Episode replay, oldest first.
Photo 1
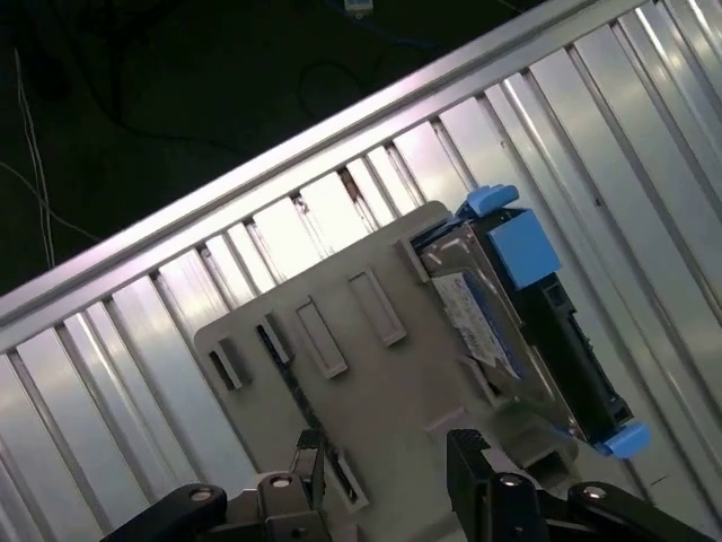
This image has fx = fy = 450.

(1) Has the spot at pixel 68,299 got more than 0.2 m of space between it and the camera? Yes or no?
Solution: yes
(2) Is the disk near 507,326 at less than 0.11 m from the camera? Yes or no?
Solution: no
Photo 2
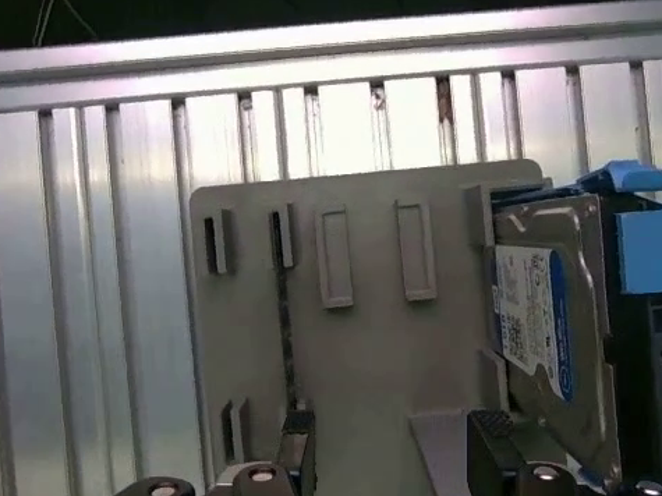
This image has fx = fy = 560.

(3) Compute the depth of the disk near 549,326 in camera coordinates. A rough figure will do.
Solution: roughly 0.22 m
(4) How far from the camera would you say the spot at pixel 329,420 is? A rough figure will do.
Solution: roughly 0.33 m
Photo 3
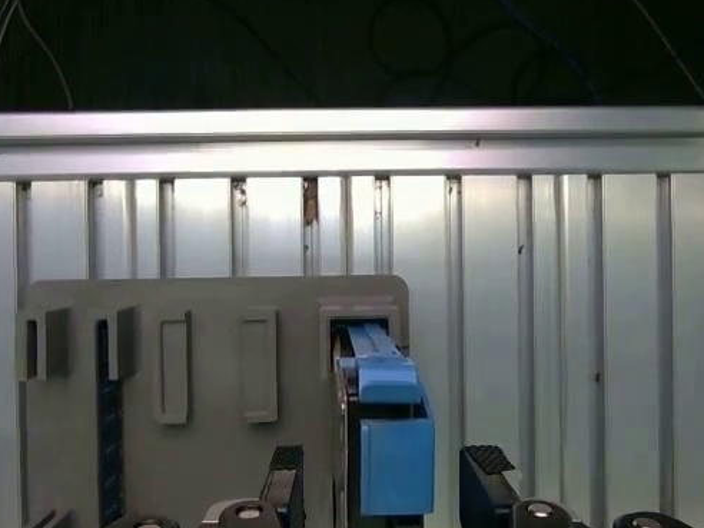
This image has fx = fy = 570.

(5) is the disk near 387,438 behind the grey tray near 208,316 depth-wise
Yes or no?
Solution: no
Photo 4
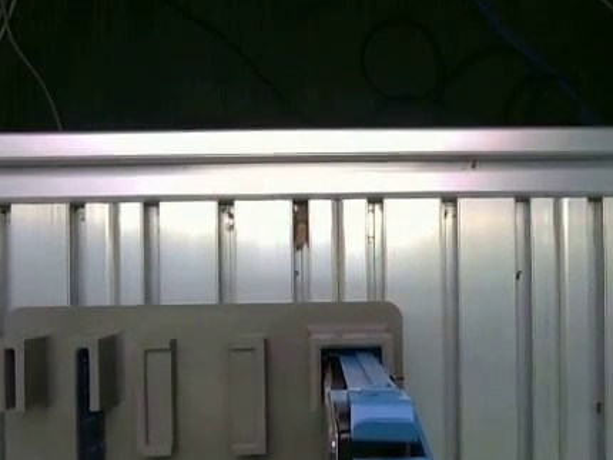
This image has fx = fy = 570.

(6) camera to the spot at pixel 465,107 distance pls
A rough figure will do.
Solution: roughly 1.13 m
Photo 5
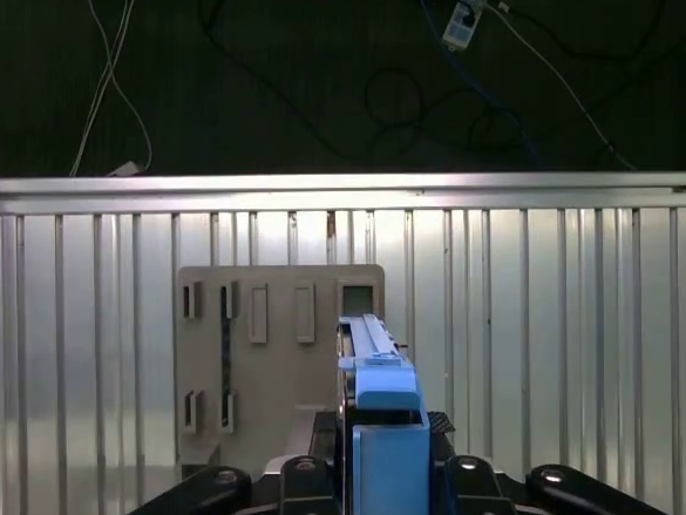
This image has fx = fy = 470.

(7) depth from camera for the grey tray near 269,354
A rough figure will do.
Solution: roughly 0.47 m
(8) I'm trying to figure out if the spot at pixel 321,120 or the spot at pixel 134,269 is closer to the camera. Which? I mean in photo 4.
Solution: the spot at pixel 134,269
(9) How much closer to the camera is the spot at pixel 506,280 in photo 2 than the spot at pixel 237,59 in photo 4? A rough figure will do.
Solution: 0.89 m
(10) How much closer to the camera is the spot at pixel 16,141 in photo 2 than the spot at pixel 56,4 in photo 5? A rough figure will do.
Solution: 0.97 m
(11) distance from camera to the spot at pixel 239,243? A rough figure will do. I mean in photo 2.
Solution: roughly 0.32 m
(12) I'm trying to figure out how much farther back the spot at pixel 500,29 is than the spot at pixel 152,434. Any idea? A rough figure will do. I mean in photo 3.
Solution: roughly 0.82 m
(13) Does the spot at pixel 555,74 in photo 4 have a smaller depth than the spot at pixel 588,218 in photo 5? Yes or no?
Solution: no
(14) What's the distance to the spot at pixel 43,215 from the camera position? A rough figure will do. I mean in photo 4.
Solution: roughly 0.31 m
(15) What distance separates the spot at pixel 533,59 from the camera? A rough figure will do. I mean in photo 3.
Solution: roughly 1.13 m
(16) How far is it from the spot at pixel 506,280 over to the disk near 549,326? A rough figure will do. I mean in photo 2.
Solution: roughly 0.06 m
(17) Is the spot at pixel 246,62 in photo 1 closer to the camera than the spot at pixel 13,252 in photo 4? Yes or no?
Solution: no
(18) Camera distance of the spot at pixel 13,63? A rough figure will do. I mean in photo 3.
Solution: roughly 1.13 m
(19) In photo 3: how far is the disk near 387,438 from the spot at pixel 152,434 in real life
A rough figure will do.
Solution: roughly 0.19 m
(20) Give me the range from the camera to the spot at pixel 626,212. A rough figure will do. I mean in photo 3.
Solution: roughly 0.32 m
